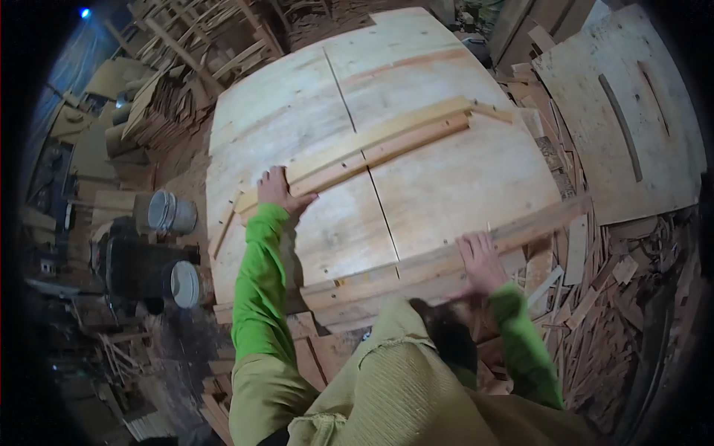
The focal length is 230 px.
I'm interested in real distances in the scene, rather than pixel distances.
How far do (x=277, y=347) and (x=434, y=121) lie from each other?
0.547m

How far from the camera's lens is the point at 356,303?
1.493 ft

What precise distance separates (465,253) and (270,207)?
0.405m

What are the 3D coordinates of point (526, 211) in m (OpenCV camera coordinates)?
(0.379, -0.030, 0.443)

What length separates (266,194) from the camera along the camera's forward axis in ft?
1.574

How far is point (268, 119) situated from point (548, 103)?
1.450 metres

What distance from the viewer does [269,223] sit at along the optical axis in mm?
431

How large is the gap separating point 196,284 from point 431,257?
1298mm

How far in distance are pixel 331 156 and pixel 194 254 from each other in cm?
156.5

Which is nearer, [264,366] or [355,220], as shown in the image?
[264,366]

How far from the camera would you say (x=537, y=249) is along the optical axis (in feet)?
3.068

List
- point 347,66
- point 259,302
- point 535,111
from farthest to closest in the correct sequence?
point 535,111
point 347,66
point 259,302

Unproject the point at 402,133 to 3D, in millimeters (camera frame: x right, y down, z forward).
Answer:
(82, -204, 486)

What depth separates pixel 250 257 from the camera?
0.375m

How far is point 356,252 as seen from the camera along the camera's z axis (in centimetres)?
49.1

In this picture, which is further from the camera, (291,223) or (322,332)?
(291,223)

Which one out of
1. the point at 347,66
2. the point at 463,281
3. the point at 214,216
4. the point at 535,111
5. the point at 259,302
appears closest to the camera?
the point at 259,302

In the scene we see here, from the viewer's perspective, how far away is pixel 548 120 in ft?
2.911

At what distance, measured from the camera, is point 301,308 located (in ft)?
1.557

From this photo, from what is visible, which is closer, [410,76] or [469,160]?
[469,160]

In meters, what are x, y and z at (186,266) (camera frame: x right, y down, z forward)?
(-1.049, 0.246, 1.016)

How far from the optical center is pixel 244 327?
0.932 ft

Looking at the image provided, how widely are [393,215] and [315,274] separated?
217 millimetres
